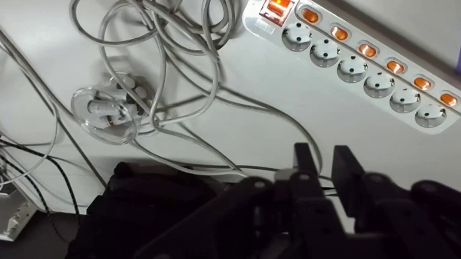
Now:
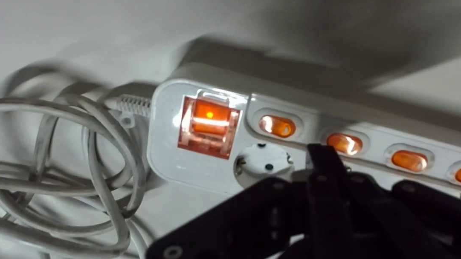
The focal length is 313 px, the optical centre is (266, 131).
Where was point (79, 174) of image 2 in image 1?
[193, 19]
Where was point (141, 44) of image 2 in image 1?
out of view
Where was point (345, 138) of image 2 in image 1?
[340, 30]
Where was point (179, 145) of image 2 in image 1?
[259, 13]
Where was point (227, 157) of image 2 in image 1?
[281, 25]
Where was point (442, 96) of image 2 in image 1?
[398, 24]
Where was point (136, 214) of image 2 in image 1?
[217, 52]
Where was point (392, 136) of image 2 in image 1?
[363, 36]
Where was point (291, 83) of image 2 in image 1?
out of view
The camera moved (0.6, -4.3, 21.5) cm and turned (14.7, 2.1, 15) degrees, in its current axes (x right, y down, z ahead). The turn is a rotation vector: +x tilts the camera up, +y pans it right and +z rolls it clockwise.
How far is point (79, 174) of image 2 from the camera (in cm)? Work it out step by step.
Match in image 1: (193, 19)
Lens distortion: small
With the camera's turn undone = (193, 19) rotated by (-14.7, -2.1, -15) degrees = (169, 125)
Parallax in x = 169 − 79 = 90 px
Pixels from centre = 169 − 266 = -97 px
Depth = (focal length × move right − pixels from centre × move ahead) / parallax = (313 × 0.6 − (-97) × 21.5) / 90 = (187.8 − (-2085.5)) / 90 = 2273.3 / 90 = 25.3 cm
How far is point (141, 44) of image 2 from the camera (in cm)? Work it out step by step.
Match in image 1: out of view, so can't triangulate
Depth ≈ 20.2 cm
